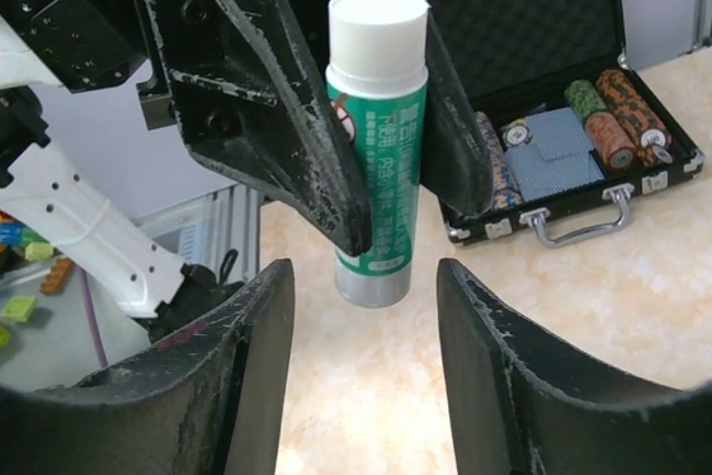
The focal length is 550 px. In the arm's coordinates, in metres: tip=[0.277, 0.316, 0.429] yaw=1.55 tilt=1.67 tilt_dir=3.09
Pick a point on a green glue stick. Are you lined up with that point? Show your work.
Green glue stick: at (375, 73)
Going straight down, the gripper lands at: (366, 270)
Gap right in the image ≈ 0.020 m
Gap up in the image ≈ -0.009 m, after correcting for the viewing angle (in raw pixels, the point is above the landing spot)
Image right, in the arm's axes = (cos(yaw), sin(yaw)) = (cos(1.55), sin(1.55)) = (0.021, 1.000)
Image up, in the arm's axes = (-sin(yaw), cos(yaw)) = (-1.000, 0.021)
Move = gap right × image right + gap up × image up = 0.020 × (0.021, 1.000) + (-0.009) × (-1.000, 0.021) = (0.009, 0.020) m
New position = tip + move = (0.277, 0.316) + (0.009, 0.020) = (0.286, 0.336) m
Distance to move = √(0.009² + 0.020²) = 0.022 m
Lined up (within 0.02 m)? 0.022 ≥ 0.02, so no
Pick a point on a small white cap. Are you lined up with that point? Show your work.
Small white cap: at (378, 15)
Going straight down, the gripper lands at: (366, 270)
Gap right in the image ≈ 0.023 m
Gap up in the image ≈ -0.006 m, after correcting for the viewing angle (in raw pixels, the point is above the landing spot)
Image right, in the arm's axes = (cos(yaw), sin(yaw)) = (cos(1.55), sin(1.55)) = (0.021, 1.000)
Image up, in the arm's axes = (-sin(yaw), cos(yaw)) = (-1.000, 0.021)
Move = gap right × image right + gap up × image up = 0.023 × (0.021, 1.000) + (-0.006) × (-1.000, 0.021) = (0.006, 0.023) m
New position = tip + move = (0.277, 0.316) + (0.006, 0.023) = (0.283, 0.339) m
Distance to move = √(0.006² + 0.023²) = 0.024 m
Lined up (within 0.02 m)? 0.024 ≥ 0.02, so no
